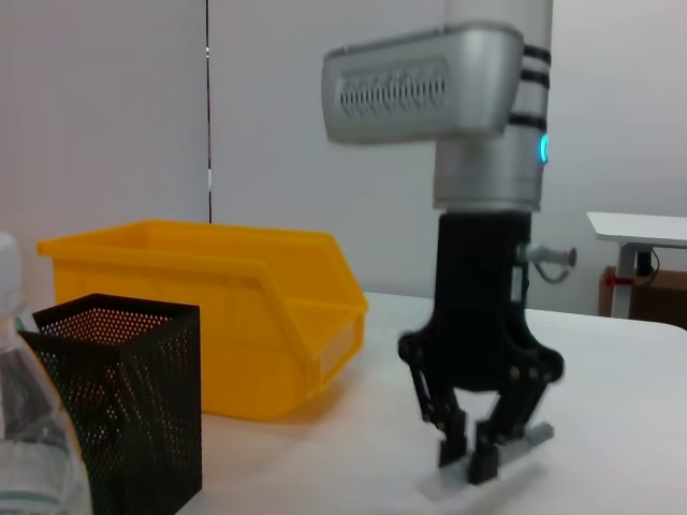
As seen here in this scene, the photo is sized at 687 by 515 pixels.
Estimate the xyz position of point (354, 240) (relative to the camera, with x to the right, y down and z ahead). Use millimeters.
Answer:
(25, -26, 876)

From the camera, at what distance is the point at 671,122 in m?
2.382

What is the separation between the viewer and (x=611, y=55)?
2379 millimetres

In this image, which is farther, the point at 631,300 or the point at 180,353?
the point at 631,300

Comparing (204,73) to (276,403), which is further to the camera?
(204,73)

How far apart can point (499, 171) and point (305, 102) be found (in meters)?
0.576

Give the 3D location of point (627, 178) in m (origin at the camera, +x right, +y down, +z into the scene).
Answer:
(1.082, -0.305, 2.454)

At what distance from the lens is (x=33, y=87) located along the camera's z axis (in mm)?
580

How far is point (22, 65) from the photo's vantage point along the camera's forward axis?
564 mm

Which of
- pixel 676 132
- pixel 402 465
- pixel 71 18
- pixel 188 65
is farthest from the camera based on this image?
pixel 676 132

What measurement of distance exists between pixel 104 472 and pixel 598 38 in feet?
8.161

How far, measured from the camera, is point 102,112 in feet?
2.202

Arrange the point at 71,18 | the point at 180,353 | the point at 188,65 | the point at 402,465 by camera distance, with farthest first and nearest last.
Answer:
1. the point at 188,65
2. the point at 71,18
3. the point at 402,465
4. the point at 180,353

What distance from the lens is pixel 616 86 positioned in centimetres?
239.7

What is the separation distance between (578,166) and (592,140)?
10.8 centimetres

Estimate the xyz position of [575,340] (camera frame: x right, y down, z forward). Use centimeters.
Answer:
(24.5, 8.2, 67.4)

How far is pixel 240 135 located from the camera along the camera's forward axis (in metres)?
0.884

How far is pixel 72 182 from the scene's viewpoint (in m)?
0.640

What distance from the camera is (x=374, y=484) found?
0.392 meters

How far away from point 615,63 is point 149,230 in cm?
224.2

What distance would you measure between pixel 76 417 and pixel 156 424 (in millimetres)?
38

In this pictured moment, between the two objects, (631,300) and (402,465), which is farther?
(631,300)

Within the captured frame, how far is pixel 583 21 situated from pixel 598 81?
0.217 meters
